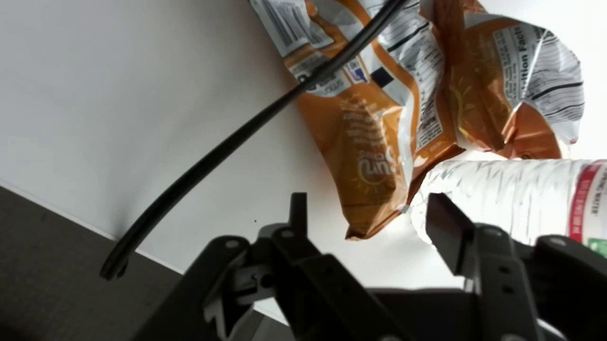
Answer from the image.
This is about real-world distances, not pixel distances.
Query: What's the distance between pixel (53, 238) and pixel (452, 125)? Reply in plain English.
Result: Estimated: 87.5 cm.
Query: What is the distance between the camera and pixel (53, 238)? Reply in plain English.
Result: The depth is 77.5 cm.
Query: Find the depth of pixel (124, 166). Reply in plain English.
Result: I'd estimate 15.6 cm.
